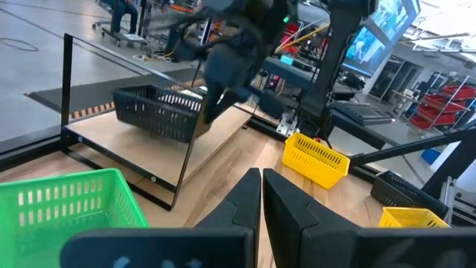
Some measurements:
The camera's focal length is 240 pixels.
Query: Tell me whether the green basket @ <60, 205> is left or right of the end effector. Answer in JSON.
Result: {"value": "left"}
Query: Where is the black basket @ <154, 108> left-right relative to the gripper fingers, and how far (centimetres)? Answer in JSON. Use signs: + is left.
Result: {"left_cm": 13.8}
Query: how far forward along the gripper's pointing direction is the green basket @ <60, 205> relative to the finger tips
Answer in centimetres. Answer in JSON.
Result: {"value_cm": 12.8}
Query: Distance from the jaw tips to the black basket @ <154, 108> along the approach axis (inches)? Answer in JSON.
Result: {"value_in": 9.9}
